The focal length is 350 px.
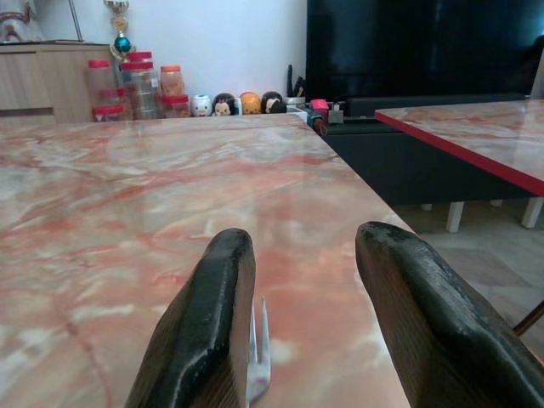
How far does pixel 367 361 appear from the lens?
173 mm

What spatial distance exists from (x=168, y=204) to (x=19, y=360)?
7.70 inches

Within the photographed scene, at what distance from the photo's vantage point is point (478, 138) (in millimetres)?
549

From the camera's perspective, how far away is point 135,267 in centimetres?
25.6

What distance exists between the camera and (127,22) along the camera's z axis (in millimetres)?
1457

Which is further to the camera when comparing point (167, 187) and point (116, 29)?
point (116, 29)

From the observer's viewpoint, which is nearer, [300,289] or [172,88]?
[300,289]

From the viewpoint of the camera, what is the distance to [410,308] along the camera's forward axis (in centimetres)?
6.7

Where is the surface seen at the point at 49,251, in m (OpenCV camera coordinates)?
(-0.182, 0.041, 0.282)

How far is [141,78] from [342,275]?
4.421 feet

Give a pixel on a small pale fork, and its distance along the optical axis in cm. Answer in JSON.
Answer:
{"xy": [258, 374], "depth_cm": 16.6}

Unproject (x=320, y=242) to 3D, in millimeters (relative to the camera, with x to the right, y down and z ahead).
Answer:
(38, 34, 280)

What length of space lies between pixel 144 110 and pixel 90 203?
3.823 ft

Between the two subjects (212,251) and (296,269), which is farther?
(296,269)

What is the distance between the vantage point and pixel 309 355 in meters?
0.177

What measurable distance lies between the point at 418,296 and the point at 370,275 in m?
0.032

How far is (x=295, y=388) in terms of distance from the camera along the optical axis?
0.526ft

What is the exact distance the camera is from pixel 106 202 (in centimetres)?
37.0
